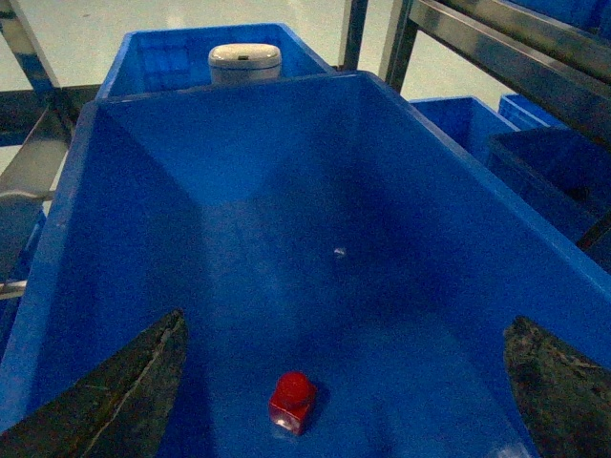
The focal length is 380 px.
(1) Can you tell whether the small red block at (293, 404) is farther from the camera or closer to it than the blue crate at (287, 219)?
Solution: closer
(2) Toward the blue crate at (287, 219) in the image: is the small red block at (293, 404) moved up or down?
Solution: up
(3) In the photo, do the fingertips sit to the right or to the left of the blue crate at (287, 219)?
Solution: right
